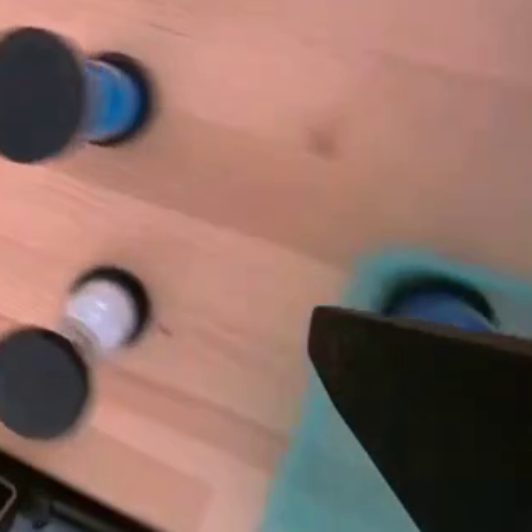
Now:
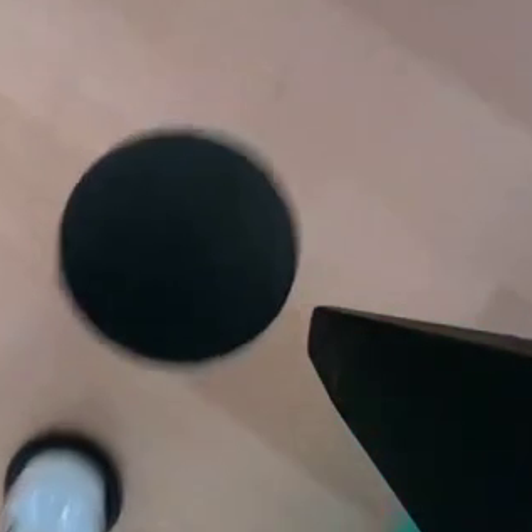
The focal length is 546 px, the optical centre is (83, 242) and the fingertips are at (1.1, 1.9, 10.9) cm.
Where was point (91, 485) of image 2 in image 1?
[124, 299]
